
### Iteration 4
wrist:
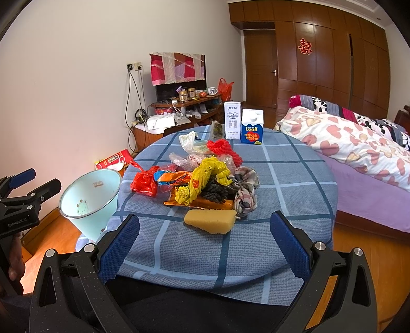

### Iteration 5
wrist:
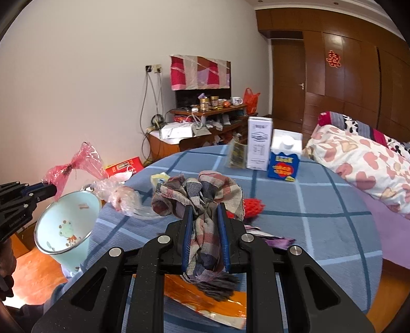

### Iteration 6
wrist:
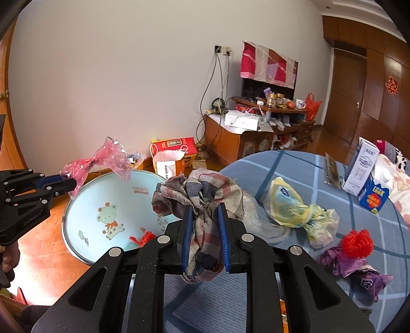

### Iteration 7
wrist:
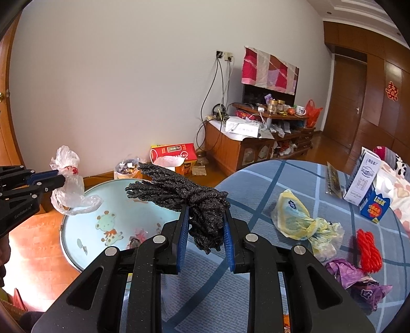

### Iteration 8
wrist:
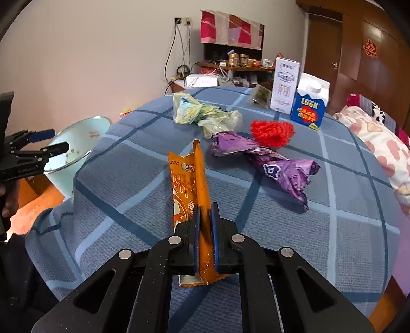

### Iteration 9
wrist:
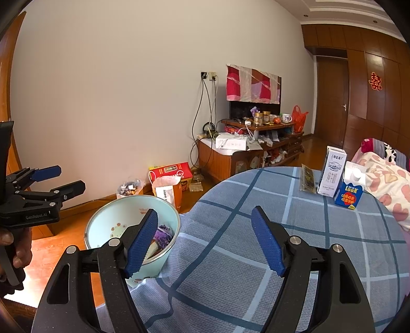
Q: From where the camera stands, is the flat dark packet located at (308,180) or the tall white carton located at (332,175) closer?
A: the tall white carton
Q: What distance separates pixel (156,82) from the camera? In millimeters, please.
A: I'd estimate 1184 mm.
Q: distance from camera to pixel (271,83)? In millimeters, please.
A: I'd say 1651 mm.
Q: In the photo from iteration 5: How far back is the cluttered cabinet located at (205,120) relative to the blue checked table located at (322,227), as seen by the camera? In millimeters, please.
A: Just about 1211 mm.
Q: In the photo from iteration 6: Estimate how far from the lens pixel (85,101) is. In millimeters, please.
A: It's 870 mm away.
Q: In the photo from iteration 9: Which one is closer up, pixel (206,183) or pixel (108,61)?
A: Pretty sure it's pixel (108,61).
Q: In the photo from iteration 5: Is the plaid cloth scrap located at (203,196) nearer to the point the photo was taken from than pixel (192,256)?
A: No.
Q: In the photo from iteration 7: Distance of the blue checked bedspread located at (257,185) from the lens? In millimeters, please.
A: About 299 mm from the camera.
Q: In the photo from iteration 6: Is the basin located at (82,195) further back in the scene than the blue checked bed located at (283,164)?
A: No.
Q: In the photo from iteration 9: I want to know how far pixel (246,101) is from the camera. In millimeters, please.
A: That's 1517 mm.
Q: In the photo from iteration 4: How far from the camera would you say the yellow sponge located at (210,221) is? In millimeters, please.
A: That's 224 mm.
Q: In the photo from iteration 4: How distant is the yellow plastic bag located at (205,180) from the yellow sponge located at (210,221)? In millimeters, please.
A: That's roughly 68 mm.
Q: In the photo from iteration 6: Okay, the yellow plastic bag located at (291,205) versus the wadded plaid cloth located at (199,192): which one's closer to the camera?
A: That's the wadded plaid cloth.
